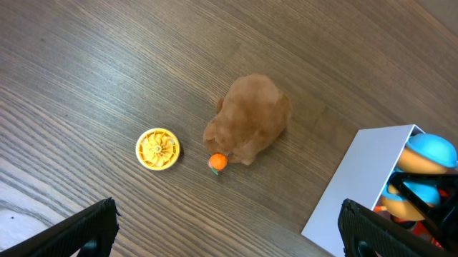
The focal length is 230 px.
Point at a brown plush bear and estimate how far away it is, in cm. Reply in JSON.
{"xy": [247, 125], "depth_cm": 24.8}
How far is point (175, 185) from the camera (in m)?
0.30
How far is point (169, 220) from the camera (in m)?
0.30
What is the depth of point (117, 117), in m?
0.29
